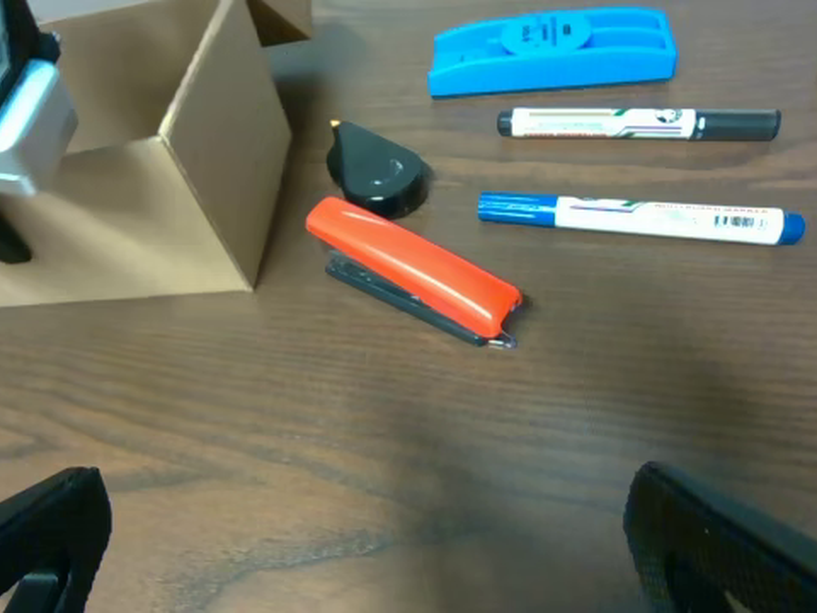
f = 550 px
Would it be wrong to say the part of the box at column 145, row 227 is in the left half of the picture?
No.
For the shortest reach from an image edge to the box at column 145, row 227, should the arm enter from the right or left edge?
Left.
